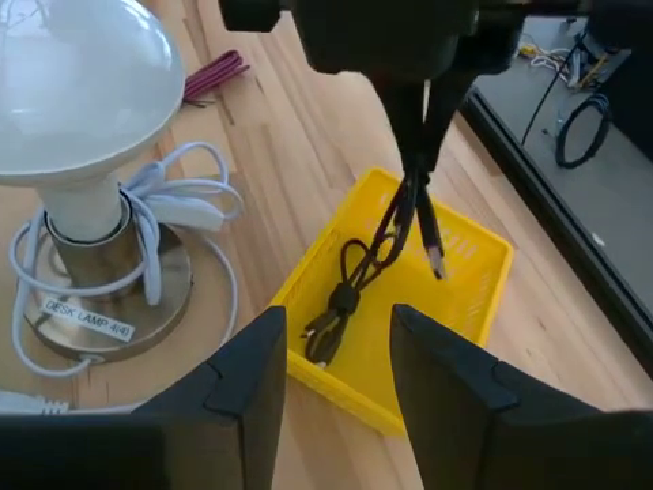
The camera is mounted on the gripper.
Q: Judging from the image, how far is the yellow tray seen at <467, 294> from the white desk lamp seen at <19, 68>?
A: 28.3 cm.
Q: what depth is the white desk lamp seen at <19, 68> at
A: 12.1 cm.
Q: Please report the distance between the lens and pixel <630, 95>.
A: 204.9 cm.
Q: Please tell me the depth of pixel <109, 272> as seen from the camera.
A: 21.7 cm.
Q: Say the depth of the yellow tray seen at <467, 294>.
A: 31.6 cm.
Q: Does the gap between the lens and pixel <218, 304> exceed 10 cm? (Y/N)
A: Y.
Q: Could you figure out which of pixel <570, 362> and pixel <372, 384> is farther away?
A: Pixel <570, 362>.
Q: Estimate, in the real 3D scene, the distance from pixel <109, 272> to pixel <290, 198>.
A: 16.1 cm.
